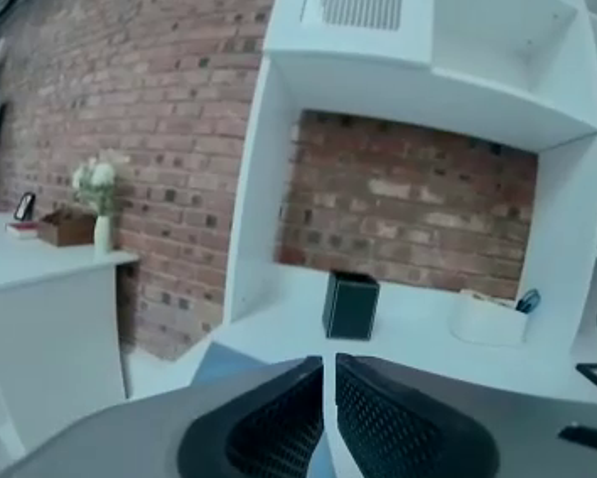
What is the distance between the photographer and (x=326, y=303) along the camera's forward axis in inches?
19.96

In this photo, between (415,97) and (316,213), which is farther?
(316,213)

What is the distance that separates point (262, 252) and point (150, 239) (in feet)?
1.66

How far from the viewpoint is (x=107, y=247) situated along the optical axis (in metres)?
0.79

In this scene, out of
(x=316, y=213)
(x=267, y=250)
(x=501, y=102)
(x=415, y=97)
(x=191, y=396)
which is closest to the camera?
(x=191, y=396)

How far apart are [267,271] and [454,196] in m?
0.55

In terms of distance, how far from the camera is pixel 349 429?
9.4 centimetres

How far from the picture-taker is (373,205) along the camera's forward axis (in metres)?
0.68

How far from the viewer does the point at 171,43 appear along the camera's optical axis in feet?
2.51

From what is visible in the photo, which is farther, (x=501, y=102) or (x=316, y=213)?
(x=316, y=213)

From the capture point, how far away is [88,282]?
0.67 meters

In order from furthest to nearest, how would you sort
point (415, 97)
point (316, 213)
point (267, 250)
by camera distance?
point (316, 213), point (267, 250), point (415, 97)

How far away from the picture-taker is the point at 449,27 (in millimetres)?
511

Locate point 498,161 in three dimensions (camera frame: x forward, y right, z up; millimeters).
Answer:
(595, 577, 225)

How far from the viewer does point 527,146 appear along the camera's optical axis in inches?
19.73

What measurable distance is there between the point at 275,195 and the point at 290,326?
302 mm

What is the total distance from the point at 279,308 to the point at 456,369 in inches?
15.28

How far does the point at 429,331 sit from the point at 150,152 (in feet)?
3.32

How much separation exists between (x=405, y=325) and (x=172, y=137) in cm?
90.3

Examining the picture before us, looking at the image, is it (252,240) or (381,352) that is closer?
(381,352)

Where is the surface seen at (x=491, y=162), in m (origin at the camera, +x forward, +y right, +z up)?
(0.600, 0.554, 0.219)

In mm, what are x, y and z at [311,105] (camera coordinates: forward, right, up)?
(611, 29, 345)

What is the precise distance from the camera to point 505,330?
17.74 inches
